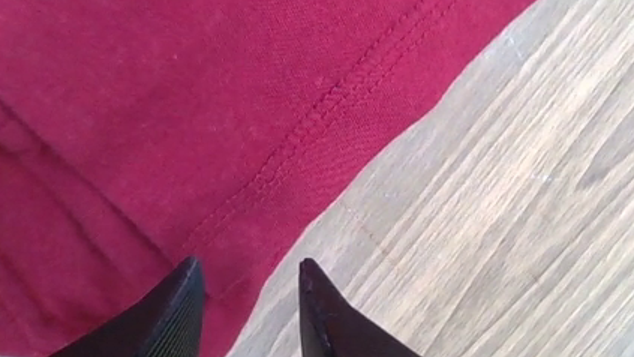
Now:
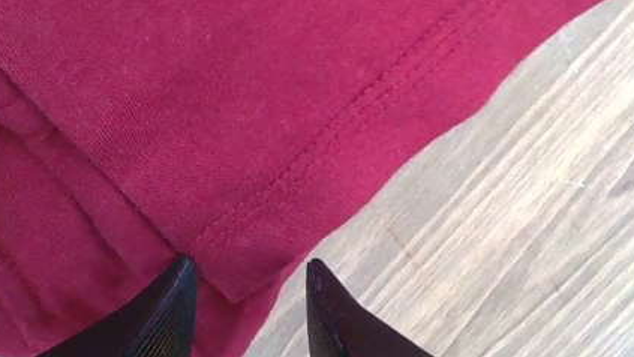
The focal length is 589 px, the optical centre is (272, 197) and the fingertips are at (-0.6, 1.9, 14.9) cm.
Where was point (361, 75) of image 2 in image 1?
[320, 83]
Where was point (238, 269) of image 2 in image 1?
[219, 268]
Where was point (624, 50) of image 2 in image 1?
[573, 49]
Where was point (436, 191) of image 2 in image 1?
[405, 189]
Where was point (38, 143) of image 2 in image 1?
[31, 159]
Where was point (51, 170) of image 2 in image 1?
[44, 183]
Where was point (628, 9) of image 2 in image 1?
[572, 12]
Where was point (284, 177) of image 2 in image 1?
[256, 180]
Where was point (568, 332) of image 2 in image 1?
[553, 323]
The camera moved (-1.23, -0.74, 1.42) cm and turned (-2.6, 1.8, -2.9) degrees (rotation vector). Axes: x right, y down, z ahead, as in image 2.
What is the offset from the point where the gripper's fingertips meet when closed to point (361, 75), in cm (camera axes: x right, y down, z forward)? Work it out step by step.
Same point in image 1: (320, 83)
Lens distortion: small
With the camera's turn undone = (320, 83) rotated by (2.6, -1.8, 2.9) degrees = (308, 57)
Shift in x = 308 - 361 = -53 px
Pixels from centre = 308 - 272 = 36 px
Depth = (focal length * move right - pixels from centre * move ahead) / shift = (589 * (-1.23) - 36 * 1.42) / (-53) = (-724.47 - 51.12) / (-53) = -775.59 / (-53) = 14.6 cm
Right of the camera = (x - centre x) * depth / focal length = (361 - 272) * 14.6 / 589 = 2.2 cm
Down from the camera = (y - centre y) * depth / focal length = (75 - 197) * 14.6 / 589 = -3.0 cm
From the fingertips = (right, down, depth) - fingertips = (2.2, -3.0, 14.6) - (-0.6, 1.9, 14.9) = (2.8, -4.9, -0.3) cm
Would the fingertips close on that exact spot? no
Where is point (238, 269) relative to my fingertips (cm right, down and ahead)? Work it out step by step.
Same point in image 1: (219, 268)
Lens distortion: small
With the camera's turn undone = (219, 268) rotated by (2.6, -1.8, 2.9) degrees = (198, 238)
Shift in x = 198 - 238 = -40 px
Pixels from centre = 198 - 272 = -74 px
Depth = (focal length * move right - pixels from centre * move ahead) / shift = (589 * (-1.23) - (-74) * 1.42) / (-40) = (-724.47 - (-105.08)) / (-40) = -619.39 / (-40) = 15.5 cm
Right of the camera = (x - centre x) * depth / focal length = (238 - 272) * 15.5 / 589 = -0.9 cm
Down from the camera = (y - centre y) * depth / focal length = (269 - 197) * 15.5 / 589 = 1.9 cm
From the fingertips = (right, down, depth) - fingertips = (-0.9, 1.9, 15.5) - (-0.6, 1.9, 14.9) = (-0.3, 0.0, 0.6) cm
Would the fingertips close on that exact spot? yes
